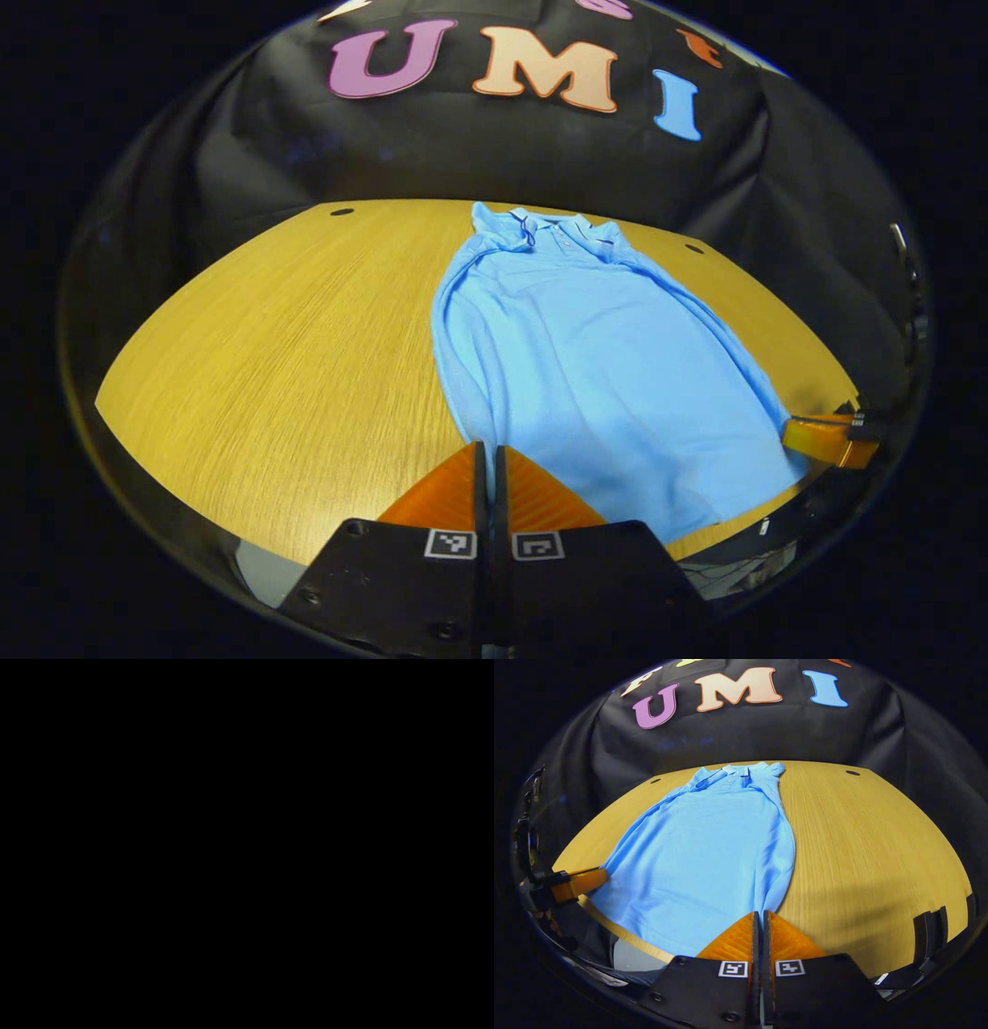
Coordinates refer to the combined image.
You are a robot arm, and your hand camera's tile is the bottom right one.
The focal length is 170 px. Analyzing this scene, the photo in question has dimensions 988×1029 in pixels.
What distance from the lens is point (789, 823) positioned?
0.25 meters

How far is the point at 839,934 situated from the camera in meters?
0.11

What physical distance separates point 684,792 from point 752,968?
0.43m

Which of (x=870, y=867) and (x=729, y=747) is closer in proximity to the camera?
(x=870, y=867)

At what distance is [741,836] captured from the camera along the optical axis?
0.789 feet

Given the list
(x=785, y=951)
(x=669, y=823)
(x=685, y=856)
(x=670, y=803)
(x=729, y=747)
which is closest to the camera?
(x=785, y=951)

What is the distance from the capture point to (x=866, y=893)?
0.14 meters

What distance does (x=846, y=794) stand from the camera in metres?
0.32

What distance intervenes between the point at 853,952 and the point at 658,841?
1.046 feet

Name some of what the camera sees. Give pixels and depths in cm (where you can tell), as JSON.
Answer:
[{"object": "black cloth wall", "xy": [749, 735], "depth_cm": 55.0}, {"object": "pale floor", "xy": [628, 959]}]

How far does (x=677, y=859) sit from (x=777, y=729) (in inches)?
26.31

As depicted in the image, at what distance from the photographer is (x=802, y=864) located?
0.614 ft

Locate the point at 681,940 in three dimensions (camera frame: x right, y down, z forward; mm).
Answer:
(-65, 110, 134)

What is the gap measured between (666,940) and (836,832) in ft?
0.91

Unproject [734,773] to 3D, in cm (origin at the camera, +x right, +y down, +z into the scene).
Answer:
(-2.4, -25.1, 47.3)

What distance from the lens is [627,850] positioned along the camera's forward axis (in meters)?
0.25

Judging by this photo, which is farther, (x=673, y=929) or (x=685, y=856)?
(x=685, y=856)

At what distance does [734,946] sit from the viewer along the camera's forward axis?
0.09 metres
